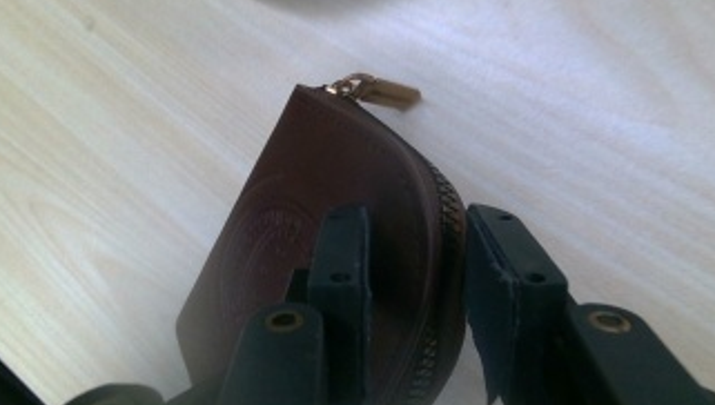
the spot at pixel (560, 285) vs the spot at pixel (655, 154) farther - The spot at pixel (655, 154)
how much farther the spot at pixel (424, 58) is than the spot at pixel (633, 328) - 0.098 m
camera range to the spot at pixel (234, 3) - 0.184 m
